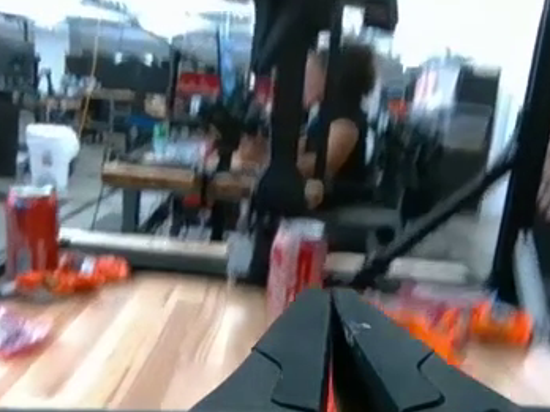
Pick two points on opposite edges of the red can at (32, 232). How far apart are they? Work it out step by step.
Real size ≈ 6.1 cm
Opposite edges: (7, 232), (57, 232)
Size in the image = 57 - 7 = 50 px
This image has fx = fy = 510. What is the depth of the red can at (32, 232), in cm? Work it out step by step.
Depth = focal length * real size / size in the image = 510 * 6.1 / 50 = 62.2 cm
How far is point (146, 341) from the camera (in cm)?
55.8
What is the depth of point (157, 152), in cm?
216.3
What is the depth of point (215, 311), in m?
0.658
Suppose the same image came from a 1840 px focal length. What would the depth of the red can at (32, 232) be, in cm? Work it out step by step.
Depth = focal length * real size / size in the image = 1840 * 6.1 / 50 = 224.5 cm
